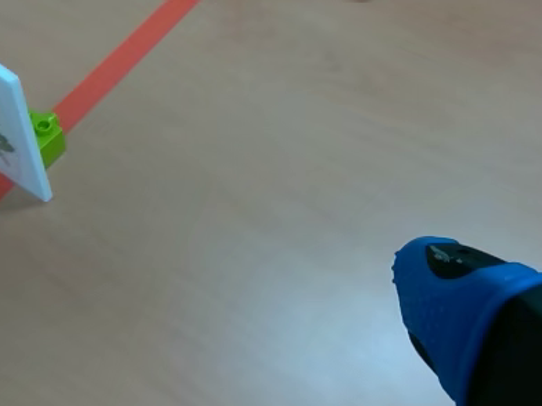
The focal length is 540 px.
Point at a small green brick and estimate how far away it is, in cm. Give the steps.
Location: (46, 127)
Edges: (43, 113), (56, 158)
Apparent size = sqrt((56 - 43)^2 + (158 - 113)^2) = 47 px
Physical size ≈ 2.8 cm
Depth = focal length * physical size / apparent size = 540 * 2.8 / 47 = 32.2 cm
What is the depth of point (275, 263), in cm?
32.0
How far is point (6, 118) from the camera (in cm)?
27.1
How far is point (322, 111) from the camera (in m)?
0.376
